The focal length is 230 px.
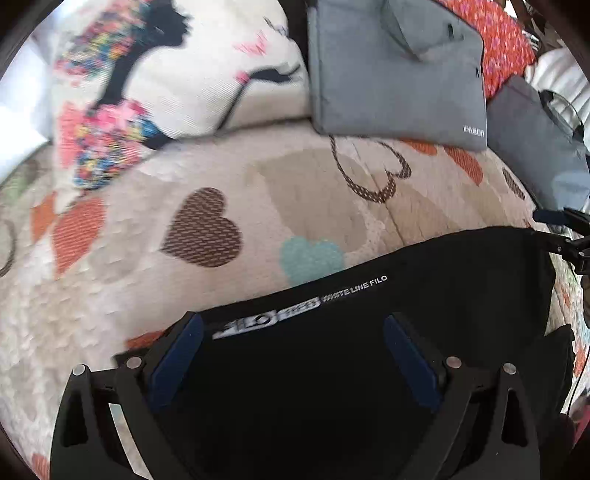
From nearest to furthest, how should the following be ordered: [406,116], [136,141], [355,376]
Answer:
[355,376] → [136,141] → [406,116]

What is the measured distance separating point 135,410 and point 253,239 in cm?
15.4

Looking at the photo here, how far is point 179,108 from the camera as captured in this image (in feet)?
0.582

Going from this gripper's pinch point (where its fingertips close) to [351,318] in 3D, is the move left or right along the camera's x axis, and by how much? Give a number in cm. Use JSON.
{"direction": "right", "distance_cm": 4.0}

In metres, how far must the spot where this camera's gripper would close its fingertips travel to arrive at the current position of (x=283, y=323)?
0.024

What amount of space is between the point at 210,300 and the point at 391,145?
280mm

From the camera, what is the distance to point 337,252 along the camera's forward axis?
0.183 m

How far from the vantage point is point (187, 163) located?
0.705 feet

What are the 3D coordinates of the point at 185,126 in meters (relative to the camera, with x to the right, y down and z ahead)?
(-0.115, -0.130, 0.196)

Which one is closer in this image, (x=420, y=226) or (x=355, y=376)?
(x=355, y=376)

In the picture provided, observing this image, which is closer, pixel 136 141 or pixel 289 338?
pixel 289 338

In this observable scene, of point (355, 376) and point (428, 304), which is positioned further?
point (428, 304)

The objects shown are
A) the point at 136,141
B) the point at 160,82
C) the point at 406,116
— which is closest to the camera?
the point at 160,82

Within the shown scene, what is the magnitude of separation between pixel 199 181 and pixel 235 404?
7.75 inches

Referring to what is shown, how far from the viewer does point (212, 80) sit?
0.173 metres

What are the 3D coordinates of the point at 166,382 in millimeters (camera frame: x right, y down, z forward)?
(-49, 52, 67)

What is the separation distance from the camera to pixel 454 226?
20.1cm

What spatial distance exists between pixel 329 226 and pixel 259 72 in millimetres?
181

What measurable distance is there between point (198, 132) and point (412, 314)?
0.271 meters

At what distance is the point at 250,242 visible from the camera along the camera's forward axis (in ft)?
0.598

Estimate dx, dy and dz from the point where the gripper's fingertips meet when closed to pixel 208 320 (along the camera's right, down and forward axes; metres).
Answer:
(-0.061, 0.016, 0.017)

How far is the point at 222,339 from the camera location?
140mm

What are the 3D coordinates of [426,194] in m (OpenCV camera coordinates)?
(0.150, -0.061, 0.221)

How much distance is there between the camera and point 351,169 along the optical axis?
0.757 feet

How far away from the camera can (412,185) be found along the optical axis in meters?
0.225

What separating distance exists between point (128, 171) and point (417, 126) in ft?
1.261

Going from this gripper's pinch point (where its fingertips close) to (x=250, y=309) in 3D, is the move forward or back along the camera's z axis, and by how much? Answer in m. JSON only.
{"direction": "forward", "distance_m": 0.023}
